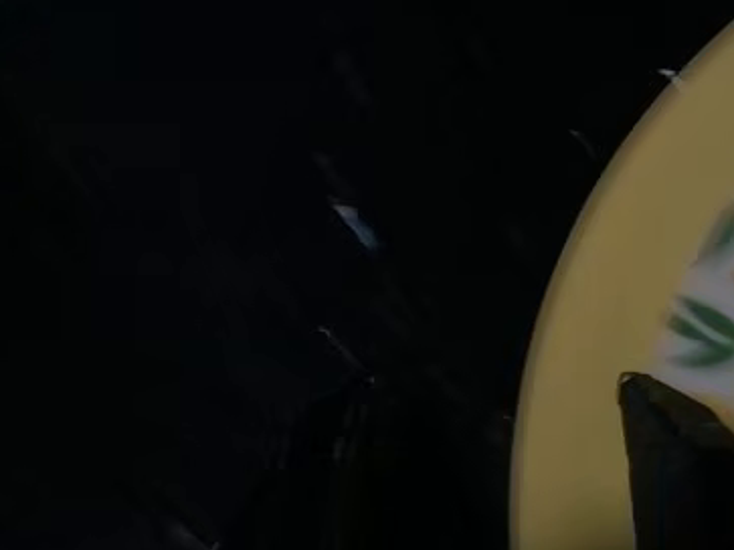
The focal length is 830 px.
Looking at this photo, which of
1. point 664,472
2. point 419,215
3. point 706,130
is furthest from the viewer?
point 419,215

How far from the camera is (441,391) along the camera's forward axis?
11.9 centimetres

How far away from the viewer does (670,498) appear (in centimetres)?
8.2

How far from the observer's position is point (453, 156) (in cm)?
15.1

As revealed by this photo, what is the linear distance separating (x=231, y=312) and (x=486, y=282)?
4.2cm

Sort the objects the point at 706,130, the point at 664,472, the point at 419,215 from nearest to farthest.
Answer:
the point at 664,472 → the point at 706,130 → the point at 419,215

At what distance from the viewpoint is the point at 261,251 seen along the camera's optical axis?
5.64 inches

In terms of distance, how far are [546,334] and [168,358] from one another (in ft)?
0.204

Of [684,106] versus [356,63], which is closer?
[684,106]

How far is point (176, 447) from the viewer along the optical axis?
0.401 feet

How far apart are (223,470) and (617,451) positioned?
0.056 m

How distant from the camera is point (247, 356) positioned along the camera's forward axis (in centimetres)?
13.0

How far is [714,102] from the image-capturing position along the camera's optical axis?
112mm

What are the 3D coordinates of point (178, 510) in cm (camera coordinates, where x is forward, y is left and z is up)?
(11.7, 2.6, -3.3)

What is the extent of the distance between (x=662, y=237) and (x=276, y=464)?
2.32 inches

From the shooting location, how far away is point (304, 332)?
0.131m

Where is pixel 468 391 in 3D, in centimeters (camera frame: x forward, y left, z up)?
(11.9, -1.5, -1.7)

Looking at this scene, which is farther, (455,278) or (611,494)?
(455,278)

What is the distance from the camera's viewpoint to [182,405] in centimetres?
12.7

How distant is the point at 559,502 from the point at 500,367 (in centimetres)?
3.3

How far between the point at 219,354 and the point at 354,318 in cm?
2.2

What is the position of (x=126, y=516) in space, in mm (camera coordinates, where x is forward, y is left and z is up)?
(117, 34, -34)

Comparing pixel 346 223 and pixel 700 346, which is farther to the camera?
pixel 346 223
